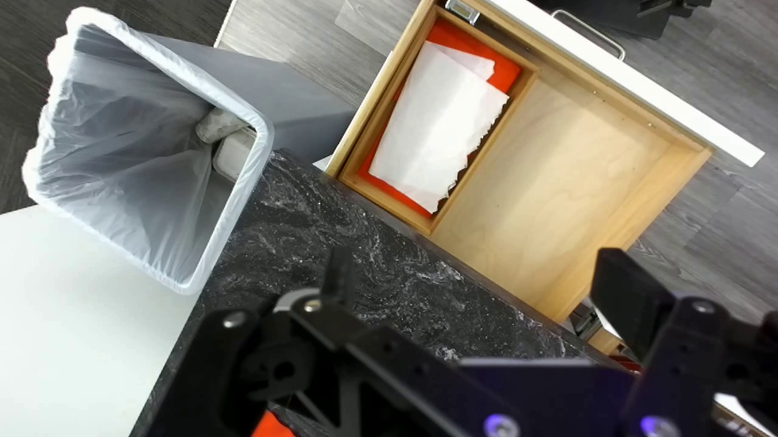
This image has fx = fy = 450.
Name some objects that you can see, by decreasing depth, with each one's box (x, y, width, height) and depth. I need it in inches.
1. white trash bag: [22, 8, 251, 286]; 36.1 in
2. open wooden drawer: [327, 0, 385, 321]; 24.6 in
3. white paper sheet: [369, 42, 139, 170]; 24.5 in
4. orange object: [357, 19, 165, 199]; 23.6 in
5. white paper sheet: [427, 42, 68, 39]; 23.3 in

